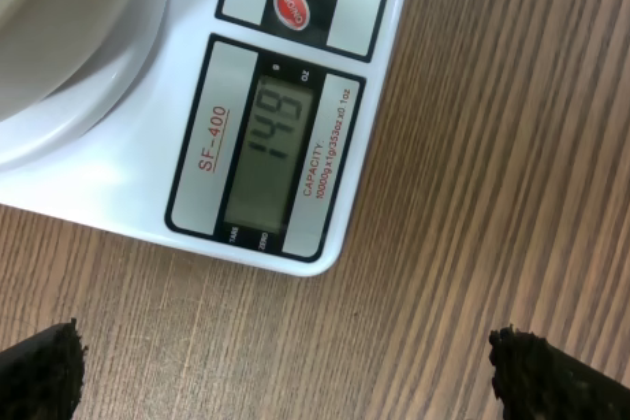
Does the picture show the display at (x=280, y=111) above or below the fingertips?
above
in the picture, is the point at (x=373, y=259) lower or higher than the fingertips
higher
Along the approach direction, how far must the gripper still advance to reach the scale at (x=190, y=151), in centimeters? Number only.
7.1
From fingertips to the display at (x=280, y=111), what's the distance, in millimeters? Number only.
85
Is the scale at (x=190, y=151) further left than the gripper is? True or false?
true
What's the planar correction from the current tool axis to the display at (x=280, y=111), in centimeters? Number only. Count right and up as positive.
[-0.6, 3.0]
